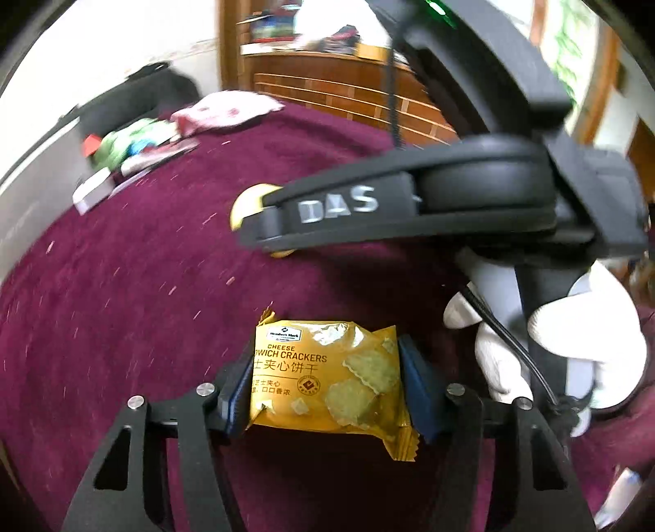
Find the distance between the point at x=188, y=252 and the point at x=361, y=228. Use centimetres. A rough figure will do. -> 15 centimetres.
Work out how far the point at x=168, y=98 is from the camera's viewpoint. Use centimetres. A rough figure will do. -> 84 centimetres.
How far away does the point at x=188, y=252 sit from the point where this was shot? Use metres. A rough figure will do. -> 0.16 metres.
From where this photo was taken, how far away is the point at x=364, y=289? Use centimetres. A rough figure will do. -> 15 centimetres.
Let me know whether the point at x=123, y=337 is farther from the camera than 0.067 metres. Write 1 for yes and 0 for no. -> 1
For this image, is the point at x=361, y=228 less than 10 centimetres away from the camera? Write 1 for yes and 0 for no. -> 1
